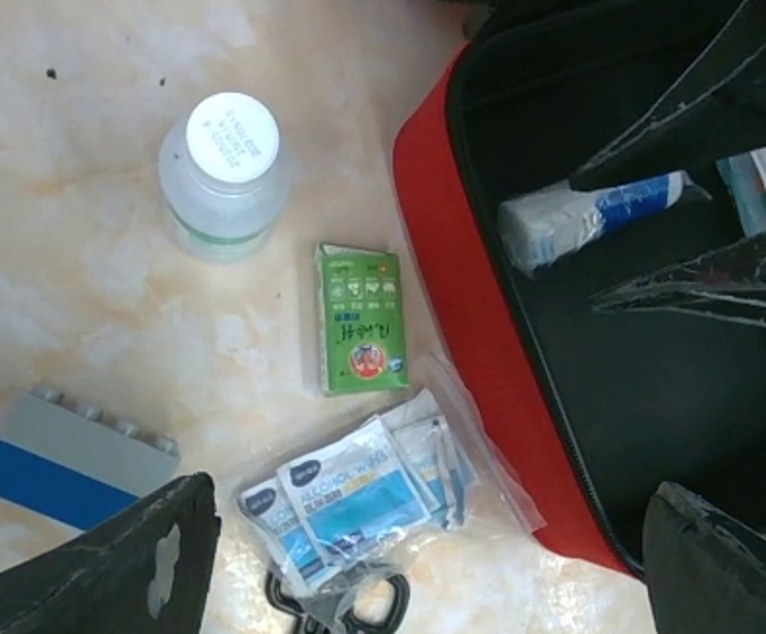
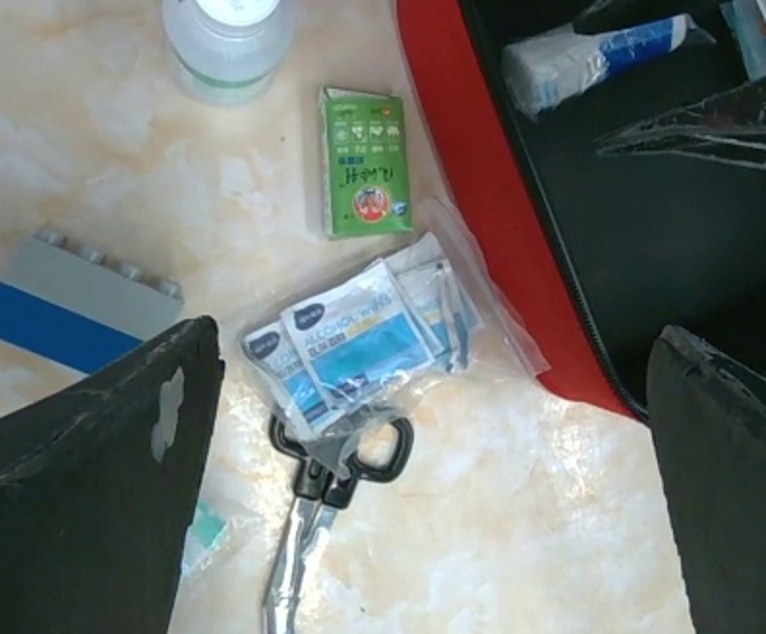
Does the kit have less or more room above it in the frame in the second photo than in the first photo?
Less.
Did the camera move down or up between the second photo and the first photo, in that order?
Up.
